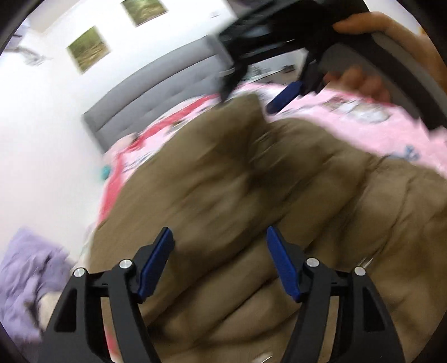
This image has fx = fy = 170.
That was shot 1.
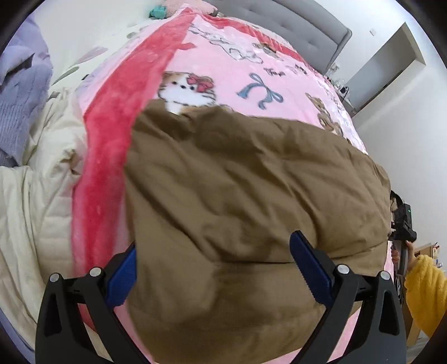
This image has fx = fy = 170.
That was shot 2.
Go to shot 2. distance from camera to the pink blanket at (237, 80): 15.9 inches
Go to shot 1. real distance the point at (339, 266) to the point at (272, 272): 3.5 inches
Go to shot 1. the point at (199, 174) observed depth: 5.8 inches
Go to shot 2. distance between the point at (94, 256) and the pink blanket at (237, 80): 19.3 inches
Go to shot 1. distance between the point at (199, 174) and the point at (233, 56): 4.0 inches
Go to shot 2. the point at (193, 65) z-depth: 14.4 inches
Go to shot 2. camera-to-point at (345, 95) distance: 46.6 inches
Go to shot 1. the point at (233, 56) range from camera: 4.3 inches
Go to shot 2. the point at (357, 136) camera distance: 28.9 inches
